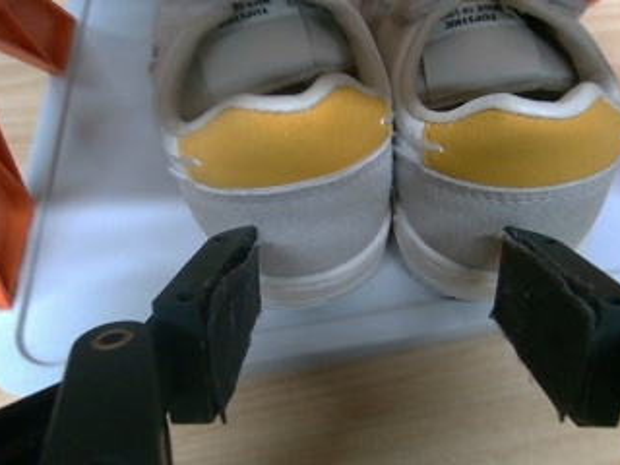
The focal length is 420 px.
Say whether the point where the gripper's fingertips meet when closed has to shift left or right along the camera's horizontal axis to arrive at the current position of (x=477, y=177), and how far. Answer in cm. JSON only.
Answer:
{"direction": "right", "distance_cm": 2.3}

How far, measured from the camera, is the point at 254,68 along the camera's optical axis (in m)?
0.114

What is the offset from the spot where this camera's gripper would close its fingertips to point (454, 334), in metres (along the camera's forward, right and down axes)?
(0.025, 0.031, 0.026)

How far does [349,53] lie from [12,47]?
0.136 metres

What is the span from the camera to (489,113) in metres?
0.084

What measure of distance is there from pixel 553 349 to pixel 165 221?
0.130m

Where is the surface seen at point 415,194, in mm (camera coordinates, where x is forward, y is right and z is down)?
(111, 28, -10)

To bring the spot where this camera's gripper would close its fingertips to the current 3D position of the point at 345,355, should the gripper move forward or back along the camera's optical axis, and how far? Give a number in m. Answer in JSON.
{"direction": "forward", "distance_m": 0.024}

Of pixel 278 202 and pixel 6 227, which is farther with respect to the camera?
pixel 6 227

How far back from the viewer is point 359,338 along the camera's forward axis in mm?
135

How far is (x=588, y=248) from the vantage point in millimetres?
142

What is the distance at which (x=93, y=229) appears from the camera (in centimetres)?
15.6

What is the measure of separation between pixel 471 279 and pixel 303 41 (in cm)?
7.6

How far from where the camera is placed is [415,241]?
112 millimetres

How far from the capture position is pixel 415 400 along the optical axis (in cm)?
12.9

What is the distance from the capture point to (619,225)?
14.6 cm

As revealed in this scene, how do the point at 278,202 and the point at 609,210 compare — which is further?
the point at 609,210

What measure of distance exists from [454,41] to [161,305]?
10.0cm

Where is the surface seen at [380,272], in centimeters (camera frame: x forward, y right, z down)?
(14.4, 2.5, 1.4)

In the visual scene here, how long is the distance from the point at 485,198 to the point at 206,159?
0.222 feet

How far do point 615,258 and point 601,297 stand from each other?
9.5 centimetres

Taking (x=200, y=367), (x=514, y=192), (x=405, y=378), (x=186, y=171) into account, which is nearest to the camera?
(x=200, y=367)

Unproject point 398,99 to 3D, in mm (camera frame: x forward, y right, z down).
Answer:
(93, 20, -30)

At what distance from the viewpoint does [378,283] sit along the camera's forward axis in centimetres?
14.1

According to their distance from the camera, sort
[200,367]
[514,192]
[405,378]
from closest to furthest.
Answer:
[200,367] < [514,192] < [405,378]

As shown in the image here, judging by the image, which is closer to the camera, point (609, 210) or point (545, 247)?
point (545, 247)

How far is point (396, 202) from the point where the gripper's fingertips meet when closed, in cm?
1.7
